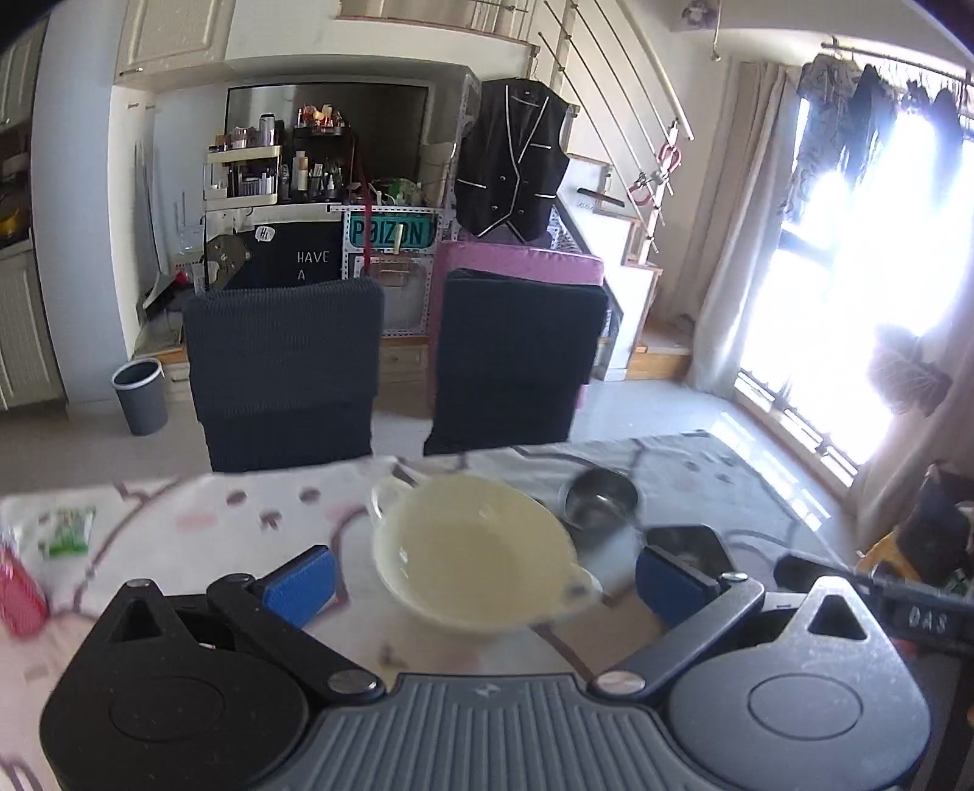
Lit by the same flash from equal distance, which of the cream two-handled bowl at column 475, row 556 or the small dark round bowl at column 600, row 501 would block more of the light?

The cream two-handled bowl

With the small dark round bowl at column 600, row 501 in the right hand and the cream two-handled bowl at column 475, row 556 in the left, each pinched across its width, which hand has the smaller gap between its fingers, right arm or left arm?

Right arm

